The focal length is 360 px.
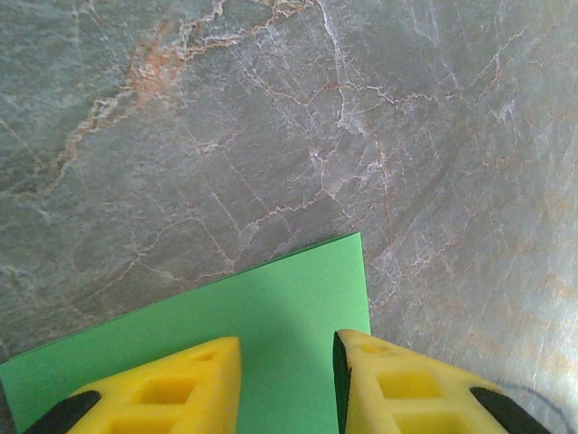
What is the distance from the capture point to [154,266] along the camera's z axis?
0.08 meters

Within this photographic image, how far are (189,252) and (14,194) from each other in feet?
0.12

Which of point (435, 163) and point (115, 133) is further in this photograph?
point (435, 163)

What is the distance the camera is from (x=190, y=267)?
8.7 cm

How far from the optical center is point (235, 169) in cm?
9.5

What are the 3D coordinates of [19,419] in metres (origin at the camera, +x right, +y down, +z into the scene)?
(-0.050, 0.038, 0.066)

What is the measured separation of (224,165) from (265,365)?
5.7 centimetres

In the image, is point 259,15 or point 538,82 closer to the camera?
point 259,15

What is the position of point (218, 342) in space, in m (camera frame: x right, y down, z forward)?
(-0.016, 0.030, 0.084)

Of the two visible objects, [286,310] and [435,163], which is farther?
[435,163]

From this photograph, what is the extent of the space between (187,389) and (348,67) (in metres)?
0.11

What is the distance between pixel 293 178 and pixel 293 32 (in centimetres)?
4.4

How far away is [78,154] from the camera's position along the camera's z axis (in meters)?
0.07

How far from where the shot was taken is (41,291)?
0.07 meters

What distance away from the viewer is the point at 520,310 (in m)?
0.23

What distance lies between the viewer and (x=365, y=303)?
0.13 metres

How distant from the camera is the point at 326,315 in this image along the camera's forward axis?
0.12 m
